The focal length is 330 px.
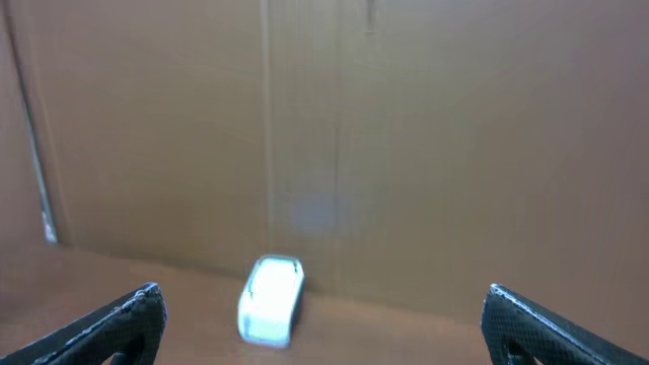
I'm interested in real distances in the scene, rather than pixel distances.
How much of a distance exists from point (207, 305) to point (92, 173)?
1.563 feet

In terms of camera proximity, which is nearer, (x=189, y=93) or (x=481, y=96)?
(x=481, y=96)

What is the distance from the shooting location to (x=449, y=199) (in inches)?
21.91

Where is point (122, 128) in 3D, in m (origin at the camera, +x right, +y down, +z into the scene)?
(-0.461, -0.122, 0.756)

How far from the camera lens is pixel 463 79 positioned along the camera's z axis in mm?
504

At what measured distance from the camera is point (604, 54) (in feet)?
1.444

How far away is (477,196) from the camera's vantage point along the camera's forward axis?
0.541m

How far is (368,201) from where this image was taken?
23.92 inches

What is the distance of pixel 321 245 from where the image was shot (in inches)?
26.05

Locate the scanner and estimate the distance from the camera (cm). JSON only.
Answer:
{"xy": [272, 300], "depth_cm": 55.2}

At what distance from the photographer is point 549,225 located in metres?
0.515

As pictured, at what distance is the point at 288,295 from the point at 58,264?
2.133 feet

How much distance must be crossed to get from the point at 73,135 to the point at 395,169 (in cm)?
79.0

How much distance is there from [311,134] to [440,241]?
0.301m

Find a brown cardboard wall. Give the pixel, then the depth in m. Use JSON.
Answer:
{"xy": [406, 133], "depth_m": 0.553}

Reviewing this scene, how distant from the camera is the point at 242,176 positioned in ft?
2.240

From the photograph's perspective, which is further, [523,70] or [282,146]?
[282,146]

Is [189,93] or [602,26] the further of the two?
[189,93]

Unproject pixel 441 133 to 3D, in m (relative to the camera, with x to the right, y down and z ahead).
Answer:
(0.195, -0.078, 0.534)
